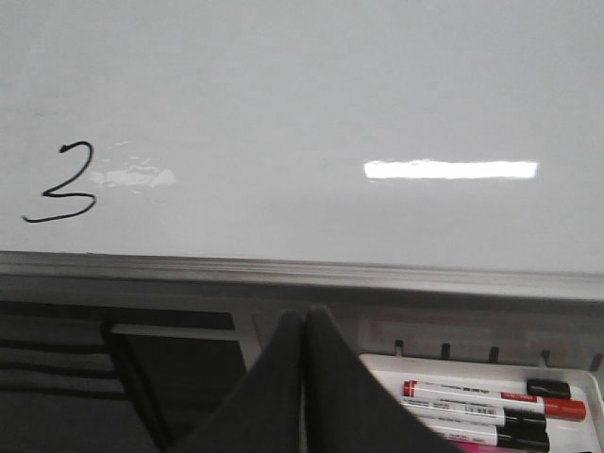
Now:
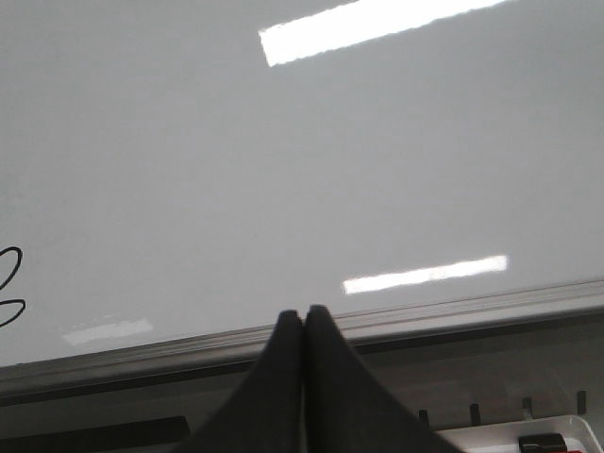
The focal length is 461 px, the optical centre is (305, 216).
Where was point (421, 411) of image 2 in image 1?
[444, 345]
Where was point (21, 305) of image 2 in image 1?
[91, 199]
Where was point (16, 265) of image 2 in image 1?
[87, 160]
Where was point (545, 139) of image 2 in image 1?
out of view
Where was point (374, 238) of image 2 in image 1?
[441, 196]
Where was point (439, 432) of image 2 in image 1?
[456, 362]
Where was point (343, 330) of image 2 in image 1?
[394, 279]
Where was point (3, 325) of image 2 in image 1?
[75, 215]
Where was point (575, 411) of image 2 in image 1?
[587, 368]
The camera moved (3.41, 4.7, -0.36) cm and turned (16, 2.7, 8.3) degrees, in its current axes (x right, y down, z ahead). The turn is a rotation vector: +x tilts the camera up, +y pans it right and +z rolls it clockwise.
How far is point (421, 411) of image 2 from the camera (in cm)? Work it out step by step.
Same point in image 1: (444, 345)
Lens distortion: small
Corrected for the turn = (444, 345) rotated by (-16, -2.7, -8.3) degrees = (465, 472)
Disparity in y = 472 - 411 = 61 px
Pixels from centre = 472 - 216 = 256 px
Depth = (focal length × move down - pixels from centre × move ahead) / disparity = (461 × 4.7 - 256 × (-0.36)) / 61 = (2166.7 - (-92.16)) / 61 = 2258.86 / 61 = 37.0 cm
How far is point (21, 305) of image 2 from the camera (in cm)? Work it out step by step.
Same point in image 1: (91, 199)
Lens distortion: small
Corrected for the turn = (91, 199) rotated by (-16, -2.7, -8.3) degrees = (64, 366)
Disparity in y = 366 - 305 = 61 px
Pixels from centre = 366 - 216 = 150 px
Depth = (focal length × move down - pixels from centre × move ahead) / disparity = (461 × 4.7 - 150 × (-0.36)) / 61 = (2166.7 - (-54)) / 61 = 2220.7 / 61 = 36.4 cm
